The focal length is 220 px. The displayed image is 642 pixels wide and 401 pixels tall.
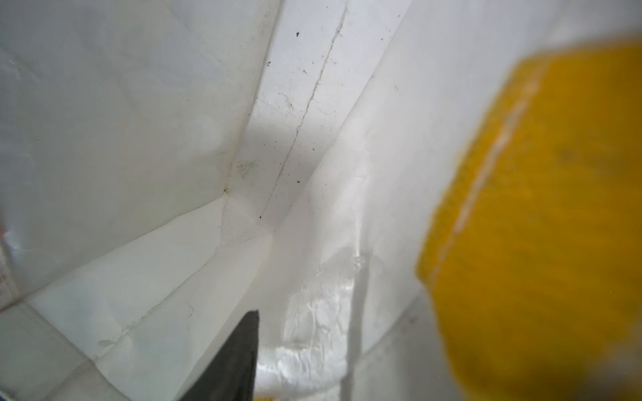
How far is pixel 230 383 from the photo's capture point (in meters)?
0.06

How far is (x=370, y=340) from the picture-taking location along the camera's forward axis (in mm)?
85

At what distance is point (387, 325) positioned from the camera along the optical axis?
13.4 centimetres

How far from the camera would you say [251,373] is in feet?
0.28

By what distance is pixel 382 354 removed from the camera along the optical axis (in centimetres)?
7.2

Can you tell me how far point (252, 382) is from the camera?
0.281 ft

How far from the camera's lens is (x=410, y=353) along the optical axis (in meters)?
0.12
